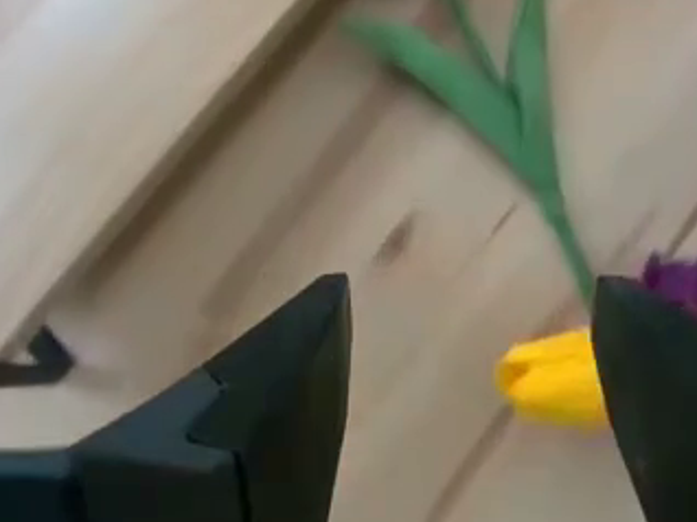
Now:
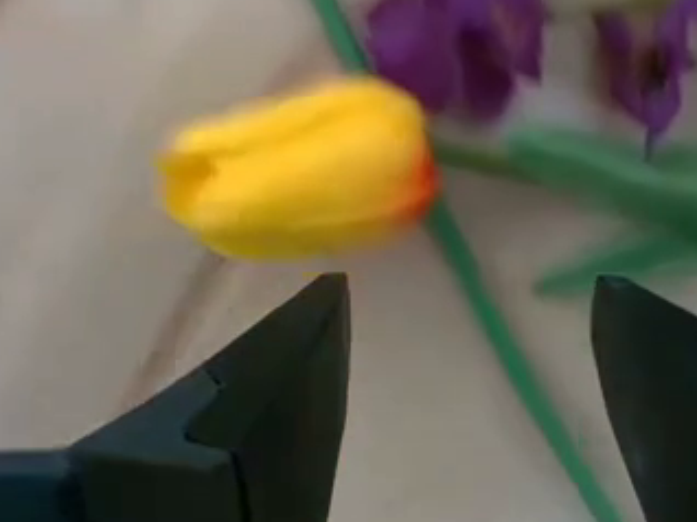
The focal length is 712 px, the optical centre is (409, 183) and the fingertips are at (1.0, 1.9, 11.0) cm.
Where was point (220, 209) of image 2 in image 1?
[530, 393]
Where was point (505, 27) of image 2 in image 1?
[694, 309]
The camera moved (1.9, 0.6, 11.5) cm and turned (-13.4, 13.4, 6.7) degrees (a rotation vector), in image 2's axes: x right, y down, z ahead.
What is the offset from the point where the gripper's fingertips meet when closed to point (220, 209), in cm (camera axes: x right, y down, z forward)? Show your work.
Match in image 1: (530, 393)
Lens distortion: small
Without the rotation = (530, 393) rotated by (13.4, -13.4, -6.7) degrees = (373, 214)
Parallax in x = 373 − 220 = 153 px
Pixels from centre = 373 − 409 = -36 px
Depth = (focal length × move right − pixels from centre × move ahead) / parallax = (712 × 1.9 − (-36) × 11.5) / 153 = (1352.8 − (-414)) / 153 = 1766.8 / 153 = 11.5 cm
Right of the camera = (x − centre x) × depth / focal length = (220 − 409) × 11.5 / 712 = -3.1 cm
Down from the camera = (y − centre y) × depth / focal length = (209 − 183) × 11.5 / 712 = 0.4 cm
Offset = (right, down, depth) − fingertips = (-3.1, 0.4, 11.5) − (1.0, 1.9, 11.0) = (-4.1, -1.5, 0.5) cm
Between the fingers? maybe
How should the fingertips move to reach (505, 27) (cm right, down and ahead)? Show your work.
Match in image 1: (694, 309)
Lens distortion: small
Without the rotation = (694, 309) rotated by (13.4, -13.4, -6.7) degrees = (515, 116)
Parallax in y = 116 − 27 = 89 px
Pixels from centre = 116 − 183 = -67 px
Depth = (focal length × move down − pixels from centre × move ahead) / parallax = (712 × 0.6 − (-67) × 11.5) / 89 = (427.2 − (-770.5)) / 89 = 1197.7 / 89 = 13.5 cm
Right of the camera = (x − centre x) × depth / focal length = (505 − 409) × 13.5 / 712 = 1.8 cm
Down from the camera = (y − centre y) × depth / focal length = (27 − 183) × 13.5 / 712 = -3.0 cm
Offset = (right, down, depth) − fingertips = (1.8, -3.0, 13.5) − (1.0, 1.9, 11.0) = (0.8, -4.9, 2.5) cm
Between the fingers? no
